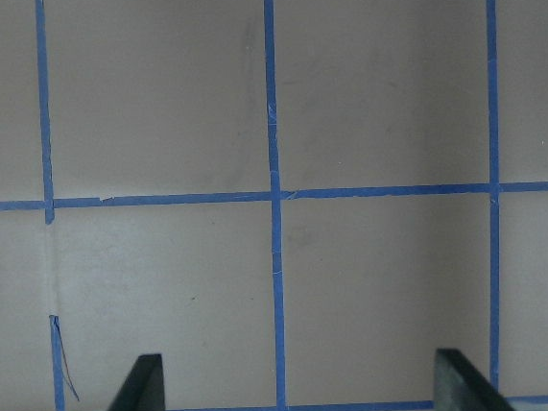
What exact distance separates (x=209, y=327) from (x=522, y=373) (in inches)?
13.89

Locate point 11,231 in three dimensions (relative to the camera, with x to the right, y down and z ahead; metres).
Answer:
(-0.286, 0.029, 0.478)

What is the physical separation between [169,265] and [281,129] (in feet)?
0.63

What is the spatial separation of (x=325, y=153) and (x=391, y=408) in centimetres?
29.4

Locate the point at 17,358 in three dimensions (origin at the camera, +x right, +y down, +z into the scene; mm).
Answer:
(-284, 170, 488)

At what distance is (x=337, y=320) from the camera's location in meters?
0.49

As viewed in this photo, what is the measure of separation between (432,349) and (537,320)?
4.79 inches

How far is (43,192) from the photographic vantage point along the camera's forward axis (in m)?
0.48

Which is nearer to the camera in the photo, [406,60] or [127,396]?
[127,396]

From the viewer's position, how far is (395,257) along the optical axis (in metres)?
0.49

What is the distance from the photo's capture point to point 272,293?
0.49 m

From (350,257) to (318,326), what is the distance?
0.274ft

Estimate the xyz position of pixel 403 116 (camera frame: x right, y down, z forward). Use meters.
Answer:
(0.139, -0.096, 0.483)

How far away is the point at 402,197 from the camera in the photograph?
1.602 feet

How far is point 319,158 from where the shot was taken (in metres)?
0.48

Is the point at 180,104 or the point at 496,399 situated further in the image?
the point at 180,104

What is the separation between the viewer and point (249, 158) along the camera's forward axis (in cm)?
48.1

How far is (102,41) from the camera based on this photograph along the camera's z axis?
0.47 meters

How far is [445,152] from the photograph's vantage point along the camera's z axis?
0.49m

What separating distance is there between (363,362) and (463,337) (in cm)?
11.4
